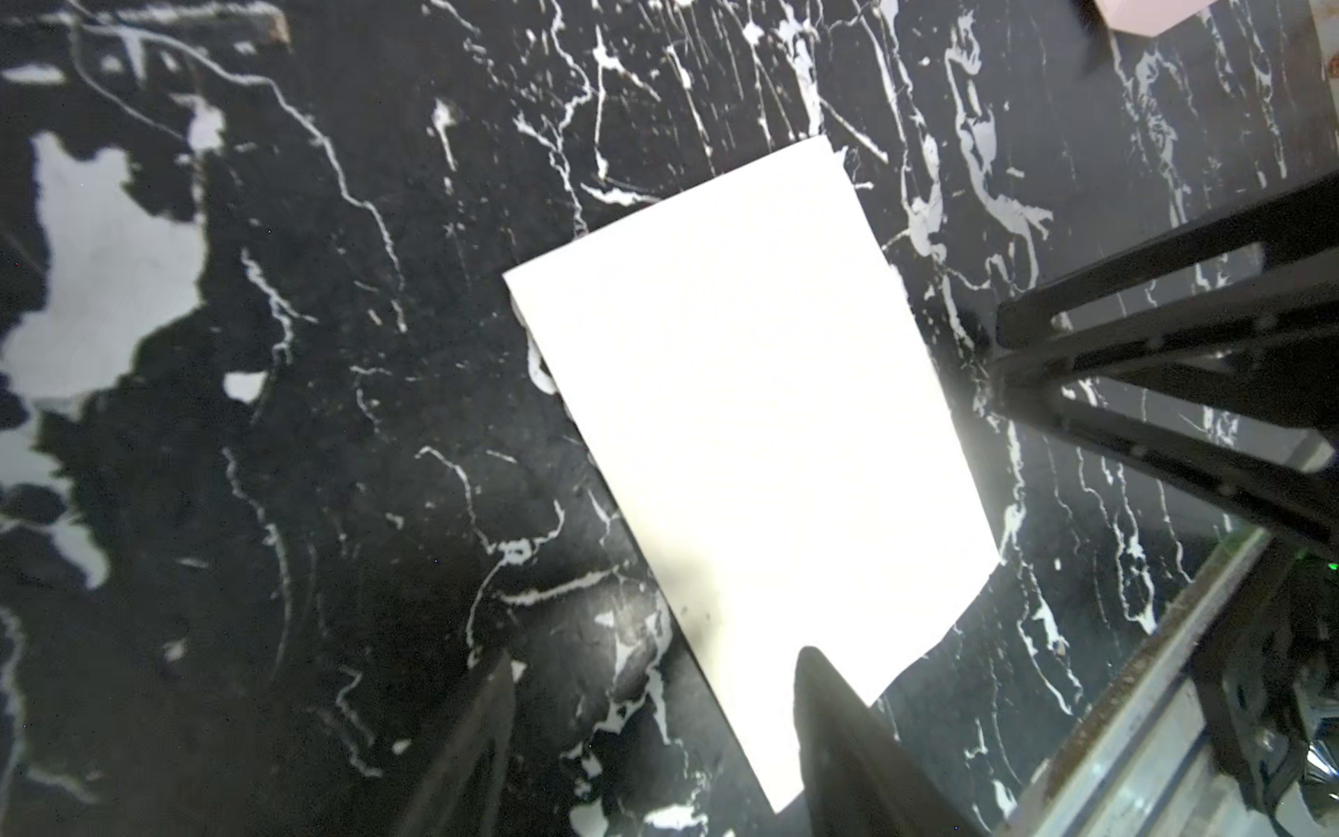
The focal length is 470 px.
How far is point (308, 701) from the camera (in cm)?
8.6
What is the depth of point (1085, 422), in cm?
10.9
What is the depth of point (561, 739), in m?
0.102
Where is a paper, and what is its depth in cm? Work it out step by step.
Pixel: (722, 326)
Endpoints: (661, 202), (901, 670)
Size in pixels = √((901 − 661)² + (670 − 202)²) = 526 px
Actual size ≈ 14.4 cm
Distance = focal length × actual size ÷ size in pixels = 470 × 14.4 ÷ 526 = 12.9 cm
